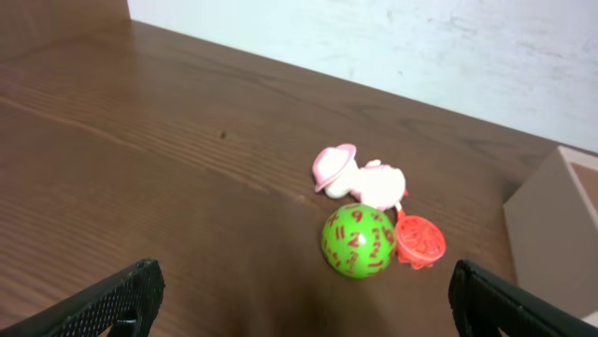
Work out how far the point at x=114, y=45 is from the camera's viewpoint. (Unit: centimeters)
55.0 cm

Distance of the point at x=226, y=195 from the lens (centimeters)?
33.4 cm

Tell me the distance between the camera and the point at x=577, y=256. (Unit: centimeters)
25.6 cm

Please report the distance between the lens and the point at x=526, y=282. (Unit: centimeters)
30.2 cm

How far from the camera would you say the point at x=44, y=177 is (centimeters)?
31.0 cm

